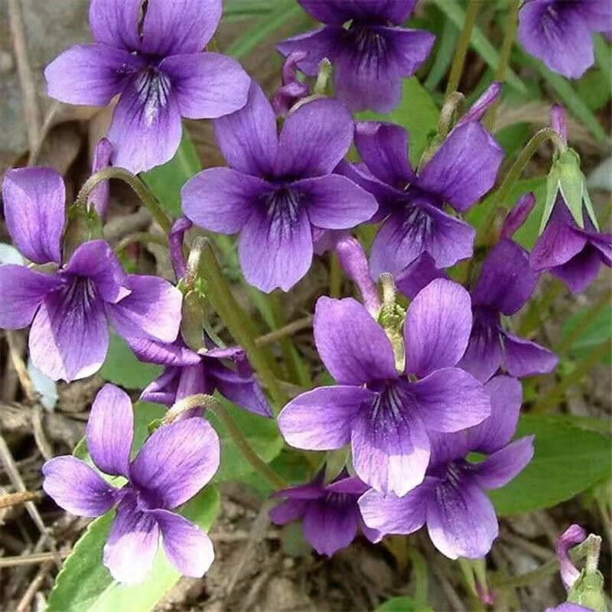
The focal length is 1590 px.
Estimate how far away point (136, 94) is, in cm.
14.3
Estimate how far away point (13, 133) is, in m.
0.20
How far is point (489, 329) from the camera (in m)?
0.15
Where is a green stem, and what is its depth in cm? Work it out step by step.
Pixel: (234, 316)
Opposite edges: (196, 239), (280, 406)
Apparent size = √((280 − 196)² + (406 − 239)²) = 187 px
Real size ≈ 1.8 cm
Depth = focal length × real size / apparent size = 1590 × 1.8 / 187 = 15.3 cm
